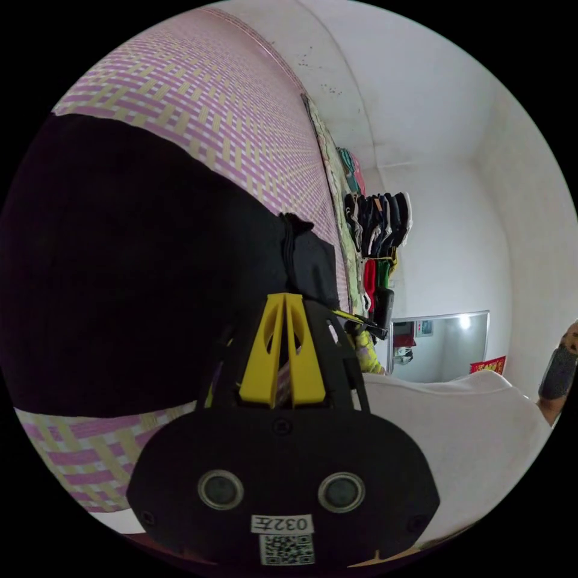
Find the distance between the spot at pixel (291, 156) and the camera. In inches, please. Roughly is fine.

about 20 inches

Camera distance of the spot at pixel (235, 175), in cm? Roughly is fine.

about 25 centimeters

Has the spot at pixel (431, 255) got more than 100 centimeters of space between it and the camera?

yes

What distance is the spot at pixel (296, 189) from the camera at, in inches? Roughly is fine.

about 19 inches

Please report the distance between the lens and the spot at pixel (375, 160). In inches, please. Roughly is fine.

about 79 inches

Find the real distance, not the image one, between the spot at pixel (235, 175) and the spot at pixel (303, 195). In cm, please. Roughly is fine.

about 36 centimeters

